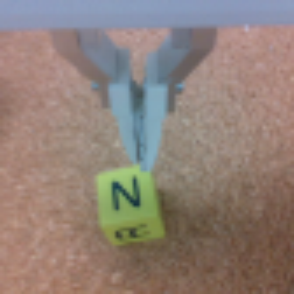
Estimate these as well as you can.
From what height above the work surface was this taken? The lens's height over the work surface is 0.220 m.
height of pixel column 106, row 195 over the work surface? Relative to the work surface, the height of pixel column 106, row 195 is 0.033 m.
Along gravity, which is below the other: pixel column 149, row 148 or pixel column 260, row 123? The one that's lower is pixel column 260, row 123.
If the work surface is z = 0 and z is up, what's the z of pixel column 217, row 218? Relative to the work surface, the height of pixel column 217, row 218 is 0.000 m.
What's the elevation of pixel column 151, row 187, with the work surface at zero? Relative to the work surface, the height of pixel column 151, row 187 is 0.034 m.
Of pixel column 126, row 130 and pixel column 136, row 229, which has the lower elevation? Of pixel column 126, row 130 and pixel column 136, row 229, pixel column 136, row 229 is lower.
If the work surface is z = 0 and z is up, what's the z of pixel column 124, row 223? Measured up from the work surface, pixel column 124, row 223 is at 0.029 m.
